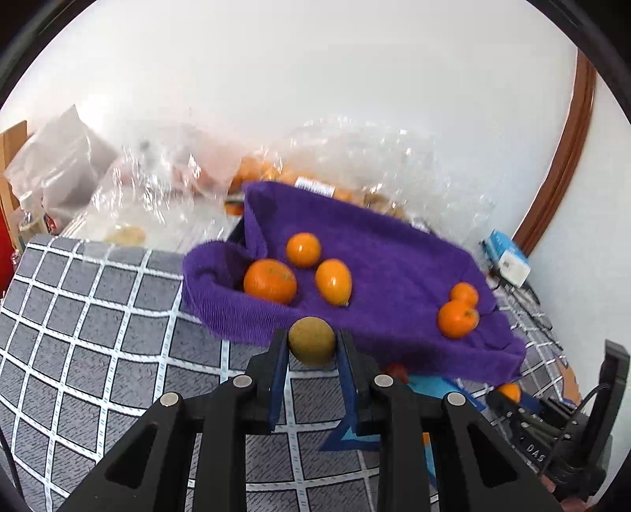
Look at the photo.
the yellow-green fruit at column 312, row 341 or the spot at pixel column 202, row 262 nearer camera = yellow-green fruit at column 312, row 341
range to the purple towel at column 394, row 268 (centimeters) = 29
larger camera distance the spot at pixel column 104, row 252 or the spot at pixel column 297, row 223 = spot at pixel column 297, row 223
